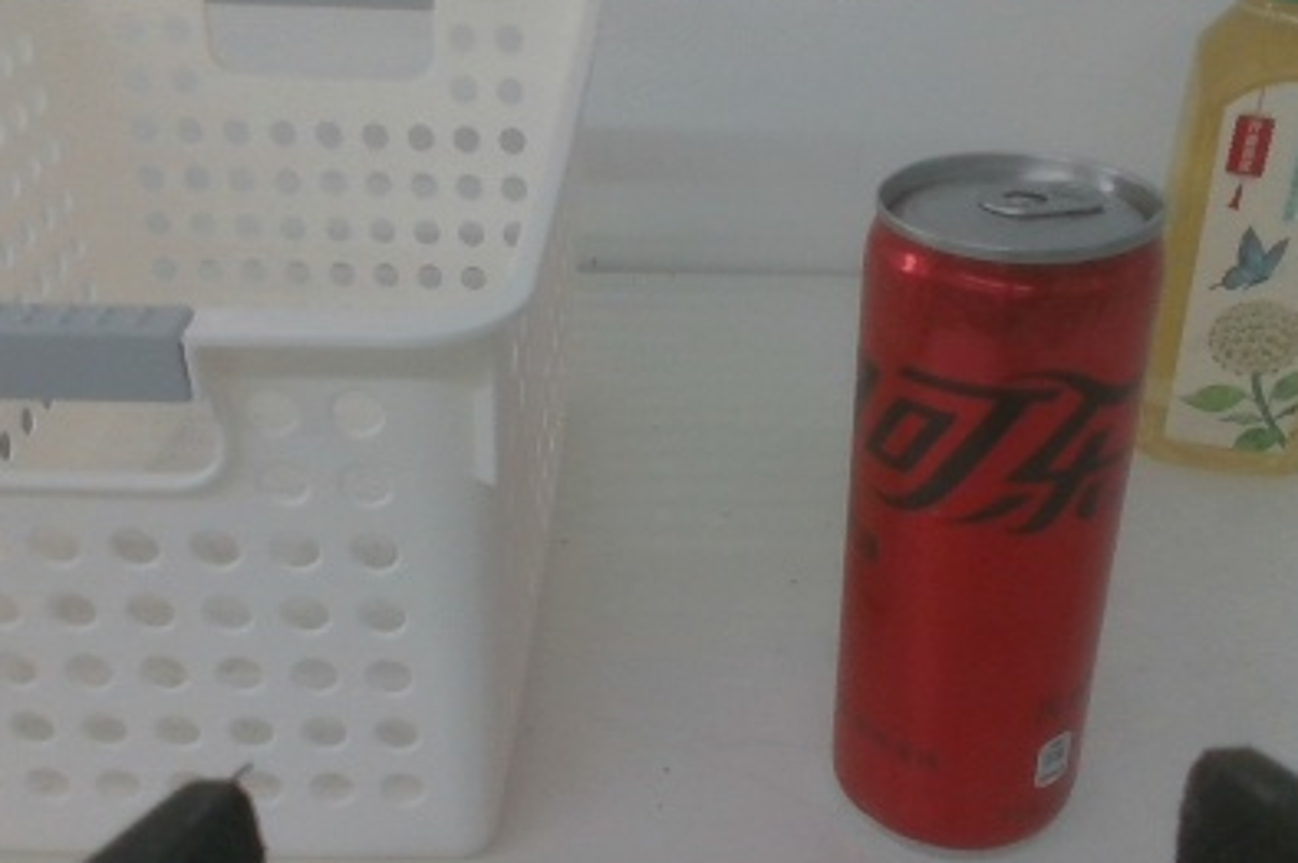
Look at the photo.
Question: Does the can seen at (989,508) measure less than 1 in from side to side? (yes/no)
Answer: no

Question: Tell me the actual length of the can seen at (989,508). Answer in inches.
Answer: 5.9 in

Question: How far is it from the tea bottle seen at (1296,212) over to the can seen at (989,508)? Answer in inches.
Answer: 8.1 in

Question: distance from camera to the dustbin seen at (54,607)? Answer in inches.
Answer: 11.2 in

